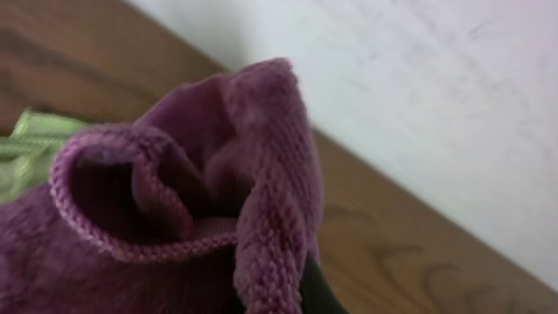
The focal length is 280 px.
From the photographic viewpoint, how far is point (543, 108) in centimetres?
26.5

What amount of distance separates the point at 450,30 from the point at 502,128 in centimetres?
13.9

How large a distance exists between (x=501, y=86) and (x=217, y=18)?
0.270 m

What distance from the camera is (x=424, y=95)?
286 millimetres

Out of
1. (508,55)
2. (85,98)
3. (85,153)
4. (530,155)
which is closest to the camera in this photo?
(85,153)

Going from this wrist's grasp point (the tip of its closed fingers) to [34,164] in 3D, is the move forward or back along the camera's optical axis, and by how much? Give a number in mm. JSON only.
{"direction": "forward", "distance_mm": 75}

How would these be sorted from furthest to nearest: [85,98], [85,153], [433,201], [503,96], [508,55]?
[433,201] > [503,96] > [508,55] > [85,98] > [85,153]

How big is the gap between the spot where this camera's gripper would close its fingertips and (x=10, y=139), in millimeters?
179

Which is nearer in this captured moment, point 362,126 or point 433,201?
point 362,126

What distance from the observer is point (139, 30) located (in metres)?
0.242

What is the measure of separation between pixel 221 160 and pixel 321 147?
0.803 ft

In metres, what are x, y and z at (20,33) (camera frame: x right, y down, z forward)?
(-0.179, -0.085, 0.193)

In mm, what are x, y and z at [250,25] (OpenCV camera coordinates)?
(-29, -124, 266)

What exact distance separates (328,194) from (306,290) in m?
0.256

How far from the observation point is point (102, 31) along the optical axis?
0.224 meters

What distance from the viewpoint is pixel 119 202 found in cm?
8.1

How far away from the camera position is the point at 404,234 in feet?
1.218

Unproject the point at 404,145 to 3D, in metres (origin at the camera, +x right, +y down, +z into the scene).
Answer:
(0.153, -0.015, 0.352)

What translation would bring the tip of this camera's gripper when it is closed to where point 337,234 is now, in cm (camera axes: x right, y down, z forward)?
(6.3, 4.9, 21.2)

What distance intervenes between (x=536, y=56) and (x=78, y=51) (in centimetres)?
35.9

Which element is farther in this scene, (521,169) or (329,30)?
(521,169)

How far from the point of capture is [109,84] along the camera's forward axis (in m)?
0.217

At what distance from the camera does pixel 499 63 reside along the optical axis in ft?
0.783

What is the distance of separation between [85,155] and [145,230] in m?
0.027

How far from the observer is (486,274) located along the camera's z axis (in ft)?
1.520

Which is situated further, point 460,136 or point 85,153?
point 460,136

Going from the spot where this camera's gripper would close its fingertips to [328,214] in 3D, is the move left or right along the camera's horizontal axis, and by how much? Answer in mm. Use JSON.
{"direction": "right", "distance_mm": 52}
